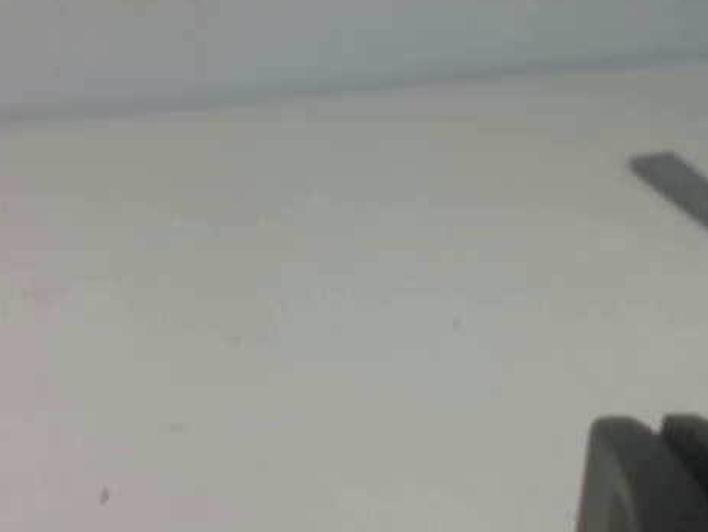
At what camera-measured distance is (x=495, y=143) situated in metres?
0.654

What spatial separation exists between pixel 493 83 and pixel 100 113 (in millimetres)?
304

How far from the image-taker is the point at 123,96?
2.245 feet

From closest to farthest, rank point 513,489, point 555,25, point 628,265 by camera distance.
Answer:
point 513,489 < point 628,265 < point 555,25

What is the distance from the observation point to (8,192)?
2.037ft

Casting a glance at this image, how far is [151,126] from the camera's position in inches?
27.64

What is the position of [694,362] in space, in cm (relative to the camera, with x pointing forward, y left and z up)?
(43.5, -15.5, -4.4)

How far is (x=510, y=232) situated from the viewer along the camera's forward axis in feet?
1.799

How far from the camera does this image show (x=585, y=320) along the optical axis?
469 mm

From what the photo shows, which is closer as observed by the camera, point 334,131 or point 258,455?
point 258,455

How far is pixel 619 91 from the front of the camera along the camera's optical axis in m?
0.720

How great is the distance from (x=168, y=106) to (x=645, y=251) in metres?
0.361

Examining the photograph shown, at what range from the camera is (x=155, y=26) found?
664 mm

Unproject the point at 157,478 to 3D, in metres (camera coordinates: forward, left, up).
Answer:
(0.383, 0.082, -0.089)

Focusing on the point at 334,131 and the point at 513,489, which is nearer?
the point at 513,489

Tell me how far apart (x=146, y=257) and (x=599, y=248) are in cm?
25.8

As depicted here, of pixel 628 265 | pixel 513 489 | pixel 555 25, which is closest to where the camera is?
pixel 513 489

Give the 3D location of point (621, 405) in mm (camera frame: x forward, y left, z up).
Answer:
(412, -116, -61)

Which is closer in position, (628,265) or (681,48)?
(628,265)

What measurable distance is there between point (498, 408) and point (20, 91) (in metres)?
0.437

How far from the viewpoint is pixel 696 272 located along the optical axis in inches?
19.63

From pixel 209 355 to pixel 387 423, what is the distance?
0.341 ft
